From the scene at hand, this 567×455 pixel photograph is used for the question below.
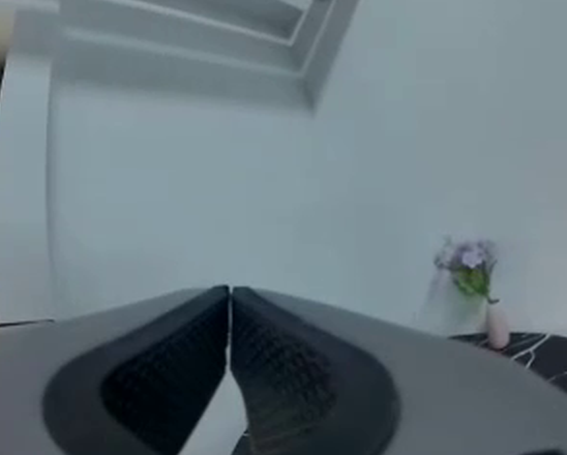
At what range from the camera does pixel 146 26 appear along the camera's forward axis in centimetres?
66.2

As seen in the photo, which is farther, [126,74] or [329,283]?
[329,283]

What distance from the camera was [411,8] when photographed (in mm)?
738

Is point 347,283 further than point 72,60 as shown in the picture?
Yes

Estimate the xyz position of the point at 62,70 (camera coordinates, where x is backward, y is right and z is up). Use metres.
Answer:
(-0.499, -0.524, 0.346)

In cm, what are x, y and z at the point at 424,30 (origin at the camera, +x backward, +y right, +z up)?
(-73.3, 46.2, 56.7)

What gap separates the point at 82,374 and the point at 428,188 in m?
0.95

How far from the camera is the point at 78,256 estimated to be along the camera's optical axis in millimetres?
517

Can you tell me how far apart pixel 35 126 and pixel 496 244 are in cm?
112.5

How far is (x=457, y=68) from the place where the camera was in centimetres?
70.7

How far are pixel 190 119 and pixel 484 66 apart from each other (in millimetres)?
834

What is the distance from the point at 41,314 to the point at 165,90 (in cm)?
61.7

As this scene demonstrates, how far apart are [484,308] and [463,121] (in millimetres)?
533

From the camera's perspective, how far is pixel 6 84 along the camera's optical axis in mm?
384

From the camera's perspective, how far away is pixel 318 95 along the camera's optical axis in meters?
1.08

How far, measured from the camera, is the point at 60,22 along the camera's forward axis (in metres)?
0.49

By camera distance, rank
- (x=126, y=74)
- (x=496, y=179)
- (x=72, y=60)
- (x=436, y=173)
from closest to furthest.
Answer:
(x=72, y=60), (x=126, y=74), (x=496, y=179), (x=436, y=173)

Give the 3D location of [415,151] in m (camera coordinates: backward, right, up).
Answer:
(-0.864, 0.412, 0.214)

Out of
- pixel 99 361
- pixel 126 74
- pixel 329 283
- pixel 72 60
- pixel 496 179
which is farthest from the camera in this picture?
pixel 329 283

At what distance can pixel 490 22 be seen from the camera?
1.966 feet

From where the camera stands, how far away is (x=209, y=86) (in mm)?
796

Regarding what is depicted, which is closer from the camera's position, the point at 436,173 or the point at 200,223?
the point at 200,223

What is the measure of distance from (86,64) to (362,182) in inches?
36.87
